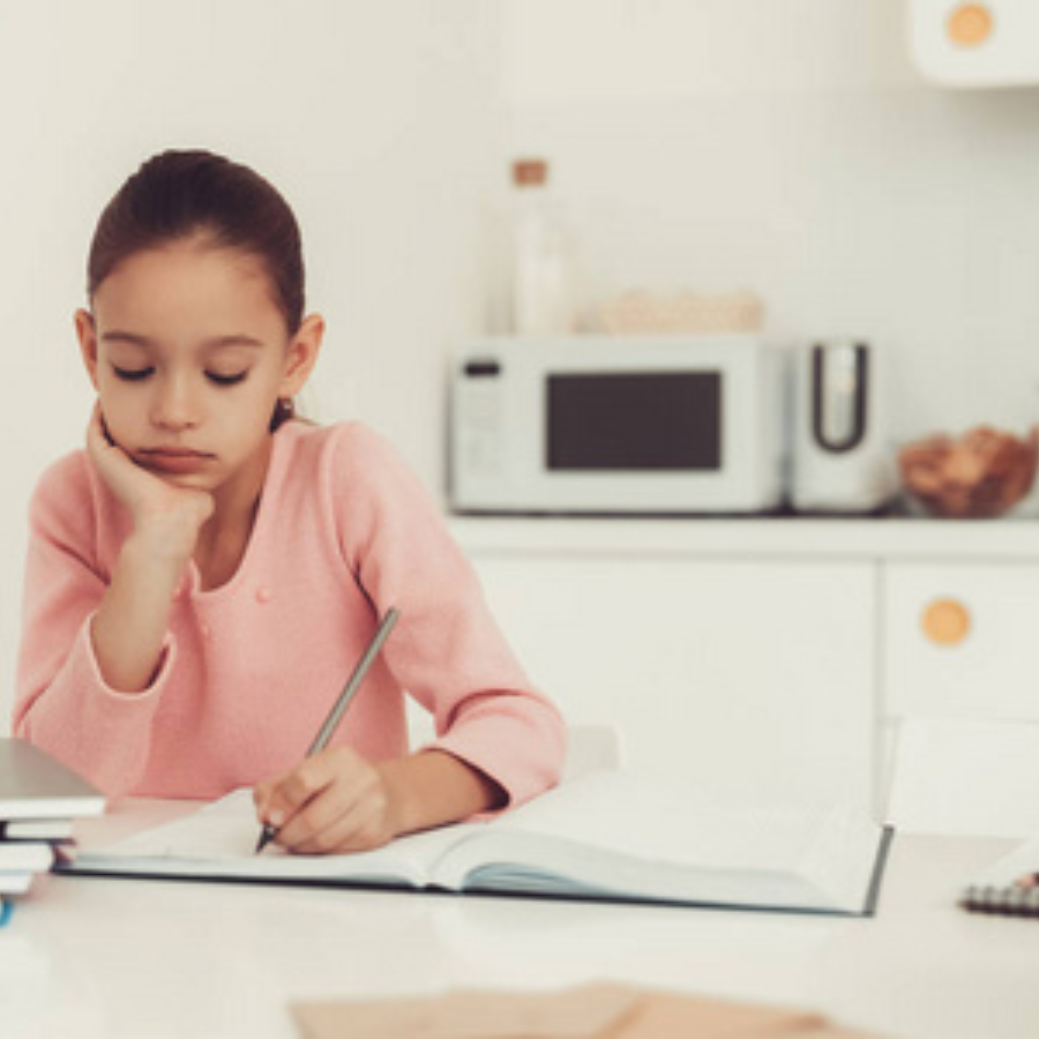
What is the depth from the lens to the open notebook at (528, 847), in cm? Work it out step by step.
Opposite edges: (75, 852), (876, 894)
Actual size across the line of sight: about 35.9 cm
Apparent size = sqrt((876 - 75)^2 + (894 - 852)^2) = 802 px
Focal length: about 2030 px
Depth = focal length * actual size / apparent size = 2030 * 35.9 / 802 = 90.9 cm
